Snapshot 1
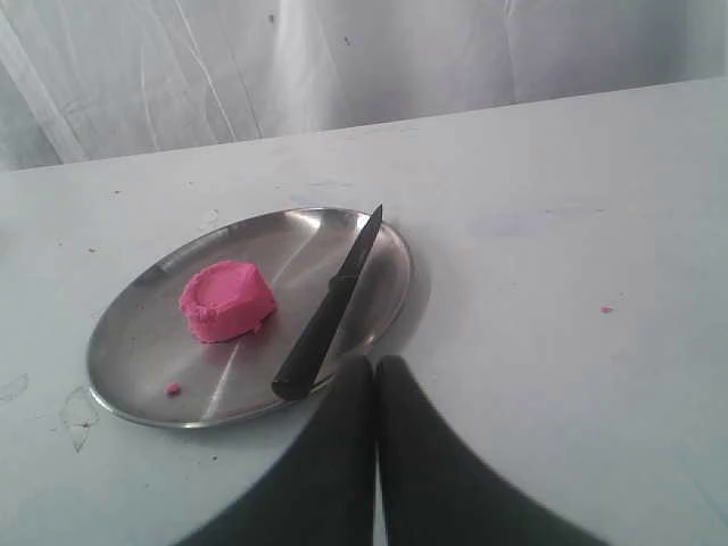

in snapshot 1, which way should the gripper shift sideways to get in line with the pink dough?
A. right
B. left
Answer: B.
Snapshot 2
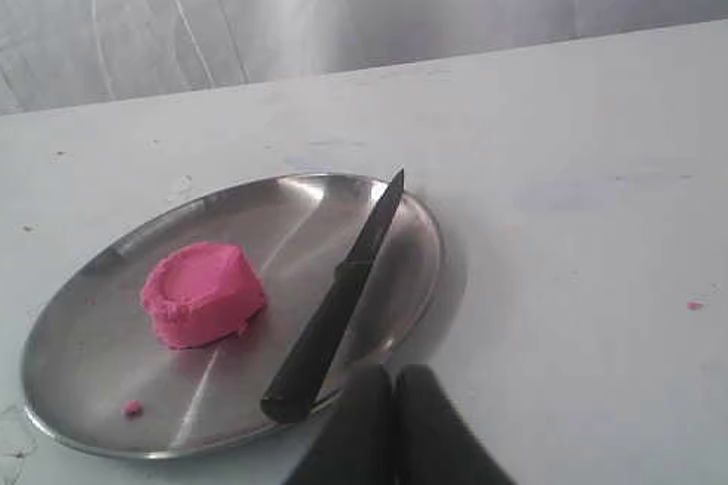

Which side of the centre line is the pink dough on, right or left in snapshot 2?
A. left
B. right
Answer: A.
